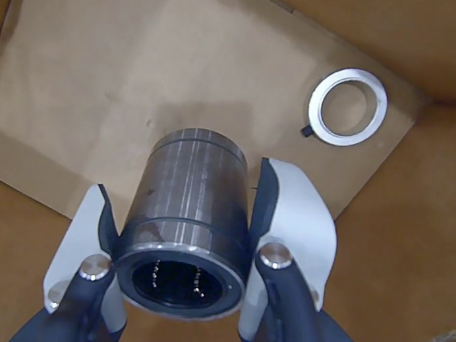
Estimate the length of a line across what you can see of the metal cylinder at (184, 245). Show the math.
True size ~ 7.6 cm
Endpoints: (168, 315), (212, 131)
Size in pixels = sqrt((212 - 168)**2 + (315 - 131)**2) = 189 px
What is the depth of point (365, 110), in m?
0.212
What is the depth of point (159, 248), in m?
0.098
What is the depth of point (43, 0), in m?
0.211
